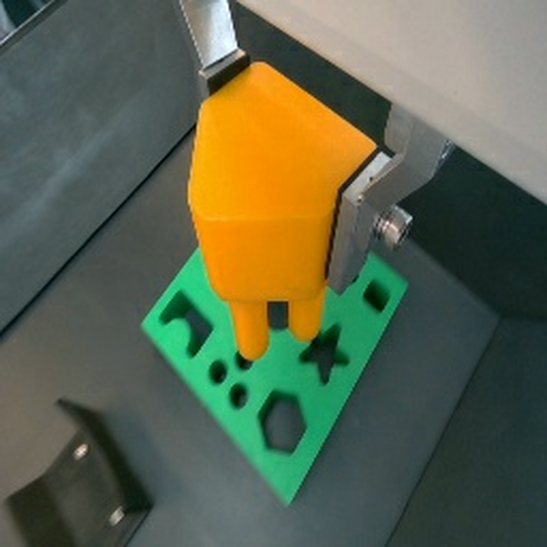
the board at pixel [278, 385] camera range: 0.37 metres
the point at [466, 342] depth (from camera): 0.42 metres
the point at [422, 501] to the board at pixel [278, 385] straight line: 0.18 metres
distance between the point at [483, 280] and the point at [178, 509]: 0.43 metres
